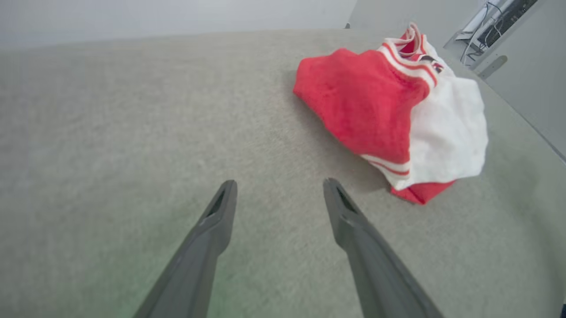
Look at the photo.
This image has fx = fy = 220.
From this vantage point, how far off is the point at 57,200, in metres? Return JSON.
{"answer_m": 0.144}

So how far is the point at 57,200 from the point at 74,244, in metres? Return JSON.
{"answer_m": 0.037}

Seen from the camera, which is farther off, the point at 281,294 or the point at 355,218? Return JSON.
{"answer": "point at 281,294"}

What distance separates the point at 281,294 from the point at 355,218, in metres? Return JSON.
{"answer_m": 0.101}

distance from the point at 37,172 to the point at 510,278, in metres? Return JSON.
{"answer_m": 0.441}

